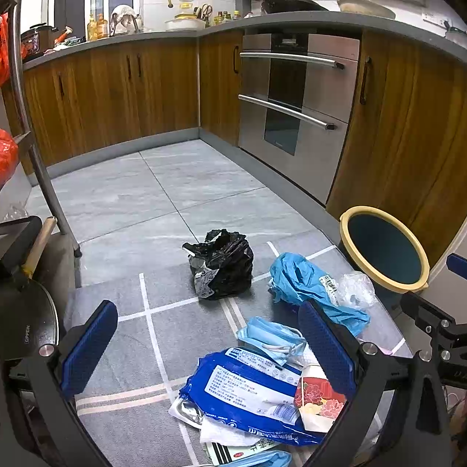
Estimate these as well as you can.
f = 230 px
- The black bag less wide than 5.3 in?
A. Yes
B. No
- A
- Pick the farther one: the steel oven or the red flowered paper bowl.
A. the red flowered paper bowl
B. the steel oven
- B
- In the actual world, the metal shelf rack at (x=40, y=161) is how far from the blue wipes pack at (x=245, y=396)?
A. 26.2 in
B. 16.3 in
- A
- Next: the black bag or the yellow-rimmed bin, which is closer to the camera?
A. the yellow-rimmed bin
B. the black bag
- B
